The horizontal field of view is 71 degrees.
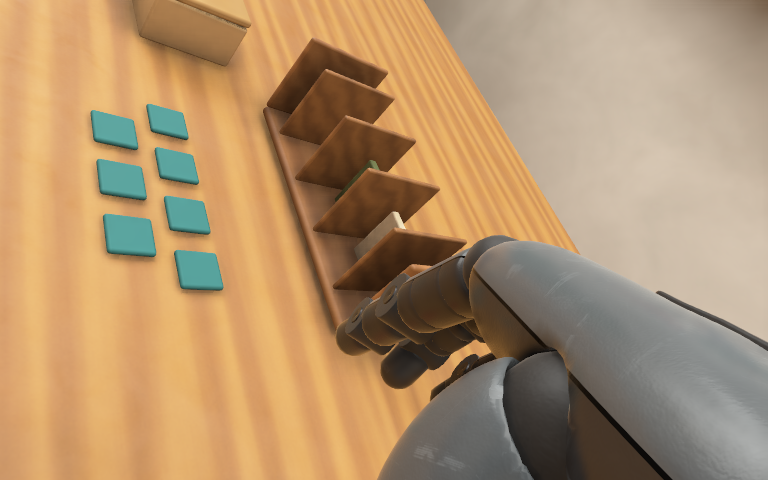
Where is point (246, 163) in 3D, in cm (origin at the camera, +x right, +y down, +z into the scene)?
(-12.7, -7.0, 49.6)

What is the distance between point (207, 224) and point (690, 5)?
183.0cm

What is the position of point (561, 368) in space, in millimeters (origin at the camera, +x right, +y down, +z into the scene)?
(28, 20, 84)

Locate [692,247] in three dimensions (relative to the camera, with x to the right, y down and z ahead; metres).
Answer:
(0.924, 0.022, 1.615)

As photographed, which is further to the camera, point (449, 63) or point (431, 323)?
point (449, 63)

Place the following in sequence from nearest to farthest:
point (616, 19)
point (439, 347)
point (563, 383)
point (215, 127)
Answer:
1. point (563, 383)
2. point (439, 347)
3. point (215, 127)
4. point (616, 19)

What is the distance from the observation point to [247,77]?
1.912 ft

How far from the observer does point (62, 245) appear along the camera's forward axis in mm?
336

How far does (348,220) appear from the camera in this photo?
0.483m

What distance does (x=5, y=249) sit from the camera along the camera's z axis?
313mm

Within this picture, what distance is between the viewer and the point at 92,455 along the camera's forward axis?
0.279 metres

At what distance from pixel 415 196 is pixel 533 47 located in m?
1.830

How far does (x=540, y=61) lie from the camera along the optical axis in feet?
6.747

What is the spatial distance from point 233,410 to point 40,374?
0.110 metres

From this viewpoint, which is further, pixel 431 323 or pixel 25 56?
pixel 25 56

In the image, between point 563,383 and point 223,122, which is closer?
point 563,383

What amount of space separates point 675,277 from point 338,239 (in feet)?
4.849

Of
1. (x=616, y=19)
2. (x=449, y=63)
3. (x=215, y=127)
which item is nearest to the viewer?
(x=215, y=127)

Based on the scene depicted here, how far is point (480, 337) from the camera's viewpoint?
0.630 ft

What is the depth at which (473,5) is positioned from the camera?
2.323 metres

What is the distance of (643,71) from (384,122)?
1.403 meters

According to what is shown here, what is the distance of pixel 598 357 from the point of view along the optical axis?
7.7 cm

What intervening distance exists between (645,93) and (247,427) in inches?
71.03
